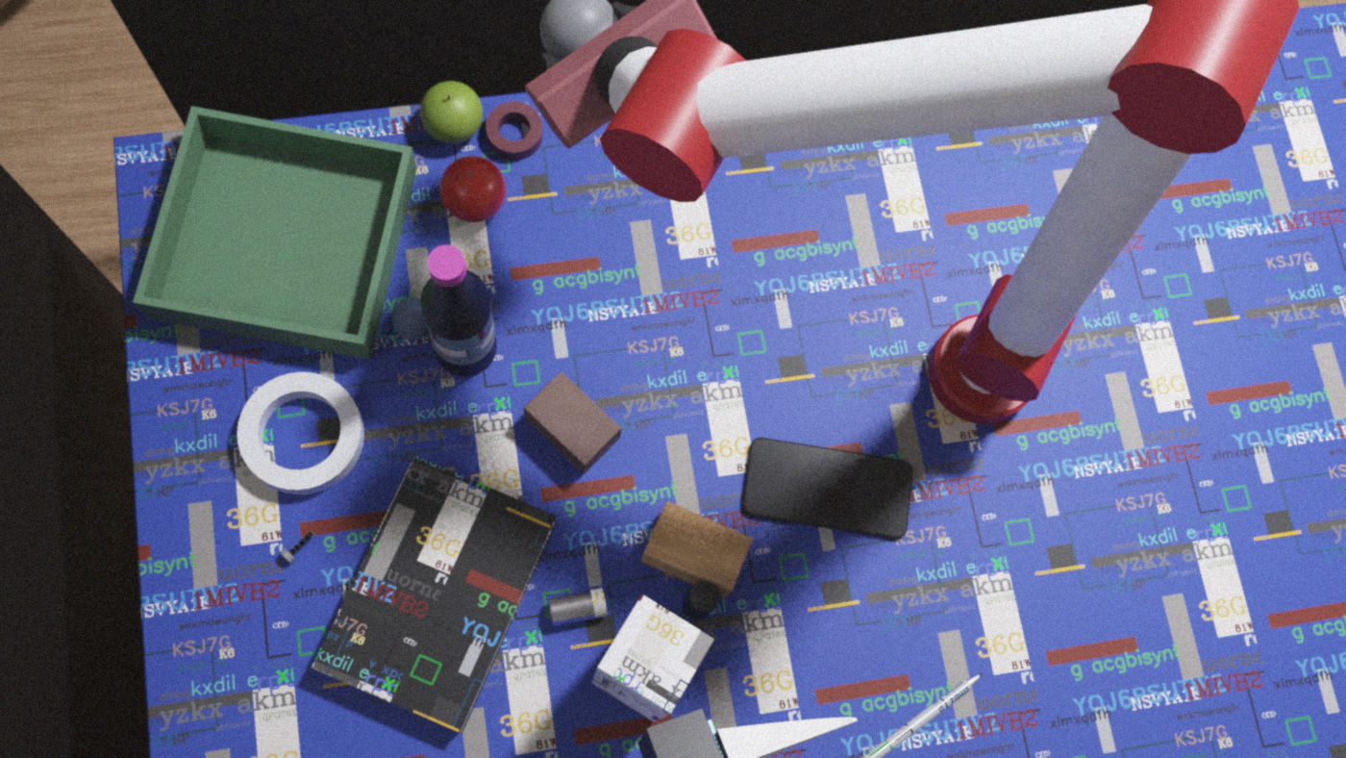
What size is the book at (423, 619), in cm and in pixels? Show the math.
True span ≈ 20.8 cm
Edge pixels: (387, 700), (483, 485)
Apparent span = √((483 - 387)² + (700 - 485)²) = 235 px
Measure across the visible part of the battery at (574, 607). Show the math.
True span ≈ 5.1 cm
Edge pixels: (550, 612), (605, 601)
Apparent span = √((605 - 550)² + (612 - 601)²) = 56 px
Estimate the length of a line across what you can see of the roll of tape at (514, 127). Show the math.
True span ≈ 6.3 cm
Edge pixels: (514, 101), (514, 160)
Apparent span = 160 - 101 = 59 px
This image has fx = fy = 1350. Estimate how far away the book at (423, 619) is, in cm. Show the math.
Distance from the camera = focal length × true span / apparent span = 1350 × 20.8 / 235 = 119.5 cm
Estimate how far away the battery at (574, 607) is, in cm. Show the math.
Distance from the camera = focal length × true span / apparent span = 1350 × 5.1 / 56 = 122.9 cm
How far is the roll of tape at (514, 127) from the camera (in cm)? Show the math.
Distance from the camera = focal length × true span / apparent span = 1350 × 6.3 / 59 = 144.2 cm
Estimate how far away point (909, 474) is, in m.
1.306
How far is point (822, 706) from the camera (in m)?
1.247
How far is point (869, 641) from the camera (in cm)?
126.7
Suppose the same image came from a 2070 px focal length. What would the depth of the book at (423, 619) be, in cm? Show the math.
Distance from the camera = focal length × true span / apparent span = 2070 × 20.8 / 235 = 183.2 cm
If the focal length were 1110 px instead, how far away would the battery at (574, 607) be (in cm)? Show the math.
Distance from the camera = focal length × true span / apparent span = 1110 × 5.1 / 56 = 101.1 cm
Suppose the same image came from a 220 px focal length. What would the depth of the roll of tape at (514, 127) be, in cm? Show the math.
Distance from the camera = focal length × true span / apparent span = 220 × 6.3 / 59 = 23.5 cm
